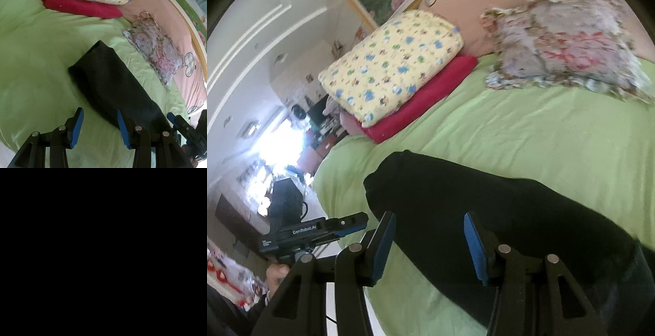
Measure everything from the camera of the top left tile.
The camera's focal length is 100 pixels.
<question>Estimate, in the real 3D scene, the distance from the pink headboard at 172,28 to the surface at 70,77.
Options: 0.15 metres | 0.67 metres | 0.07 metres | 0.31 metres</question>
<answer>0.67 metres</answer>
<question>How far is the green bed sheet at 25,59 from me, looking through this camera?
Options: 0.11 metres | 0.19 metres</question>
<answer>0.11 metres</answer>
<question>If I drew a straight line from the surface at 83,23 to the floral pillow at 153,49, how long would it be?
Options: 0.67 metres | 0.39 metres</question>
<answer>0.39 metres</answer>
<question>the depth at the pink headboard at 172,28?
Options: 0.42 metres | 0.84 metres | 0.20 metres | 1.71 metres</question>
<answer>0.42 metres</answer>
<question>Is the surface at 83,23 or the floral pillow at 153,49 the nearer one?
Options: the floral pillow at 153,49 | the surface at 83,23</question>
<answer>the surface at 83,23</answer>
